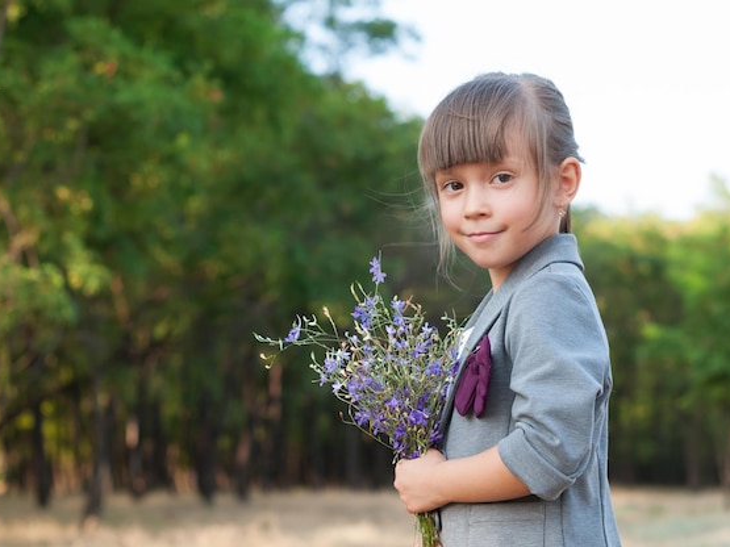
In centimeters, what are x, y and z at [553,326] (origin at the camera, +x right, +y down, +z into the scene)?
(35, 10, 209)

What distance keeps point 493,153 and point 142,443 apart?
32680mm

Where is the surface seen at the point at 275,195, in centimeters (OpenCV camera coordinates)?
(-160, -140, 2045)

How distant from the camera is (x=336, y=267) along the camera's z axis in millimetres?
21366

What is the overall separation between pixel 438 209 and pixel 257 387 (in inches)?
1318

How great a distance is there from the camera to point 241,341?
97.7 ft

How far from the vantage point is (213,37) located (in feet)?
42.4

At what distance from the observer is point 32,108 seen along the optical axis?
11220 mm

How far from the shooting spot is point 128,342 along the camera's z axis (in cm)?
2349

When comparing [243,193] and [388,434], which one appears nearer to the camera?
[388,434]

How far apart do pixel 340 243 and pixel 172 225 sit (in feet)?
15.1

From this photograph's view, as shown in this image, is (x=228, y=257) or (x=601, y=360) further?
(x=228, y=257)

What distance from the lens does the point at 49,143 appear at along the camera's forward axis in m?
11.8

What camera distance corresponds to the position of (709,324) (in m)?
28.4

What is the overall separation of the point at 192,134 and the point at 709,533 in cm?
1160

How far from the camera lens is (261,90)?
1355 cm

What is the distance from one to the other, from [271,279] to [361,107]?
4.51 meters

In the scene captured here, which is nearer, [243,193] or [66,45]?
[66,45]

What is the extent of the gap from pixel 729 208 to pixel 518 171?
100 feet

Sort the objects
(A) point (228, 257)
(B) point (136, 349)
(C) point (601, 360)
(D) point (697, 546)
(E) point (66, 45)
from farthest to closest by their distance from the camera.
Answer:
(B) point (136, 349), (A) point (228, 257), (D) point (697, 546), (E) point (66, 45), (C) point (601, 360)

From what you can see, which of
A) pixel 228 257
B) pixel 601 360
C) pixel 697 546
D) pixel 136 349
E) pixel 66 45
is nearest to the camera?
pixel 601 360

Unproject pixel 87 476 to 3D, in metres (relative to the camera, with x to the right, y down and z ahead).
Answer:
(-8.65, 6.33, 35.62)

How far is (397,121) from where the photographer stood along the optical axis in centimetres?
2582
